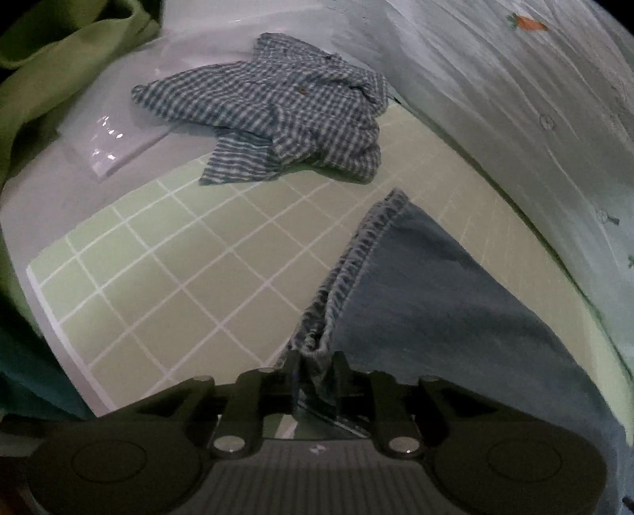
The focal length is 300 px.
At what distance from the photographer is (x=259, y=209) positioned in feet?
0.81

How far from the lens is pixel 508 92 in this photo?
12.63 inches

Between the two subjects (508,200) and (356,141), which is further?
(508,200)

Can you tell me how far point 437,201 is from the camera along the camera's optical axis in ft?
1.20

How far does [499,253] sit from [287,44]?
49.2 cm

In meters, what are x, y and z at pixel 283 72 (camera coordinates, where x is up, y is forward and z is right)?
(0.266, 0.311, -0.044)

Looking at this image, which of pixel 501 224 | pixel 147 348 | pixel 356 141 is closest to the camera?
pixel 147 348

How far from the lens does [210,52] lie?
0.34 meters

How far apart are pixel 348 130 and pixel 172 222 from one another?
0.21 m

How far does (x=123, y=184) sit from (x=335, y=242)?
7.95 inches

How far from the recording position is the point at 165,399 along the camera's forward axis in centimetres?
7.5

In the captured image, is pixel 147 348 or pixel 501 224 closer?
pixel 147 348

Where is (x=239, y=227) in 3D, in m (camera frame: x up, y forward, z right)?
(0.042, 0.231, -0.064)

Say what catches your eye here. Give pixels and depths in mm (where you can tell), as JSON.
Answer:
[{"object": "blue checked shirt", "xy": [277, 115], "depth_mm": 268}, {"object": "mat", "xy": [166, 277], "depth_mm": 190}, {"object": "clear plastic packet", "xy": [115, 146]}]

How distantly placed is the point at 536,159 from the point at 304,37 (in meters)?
0.50

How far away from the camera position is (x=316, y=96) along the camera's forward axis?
319 millimetres

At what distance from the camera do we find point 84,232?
0.18 meters

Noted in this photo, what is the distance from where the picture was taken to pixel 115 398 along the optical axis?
139mm
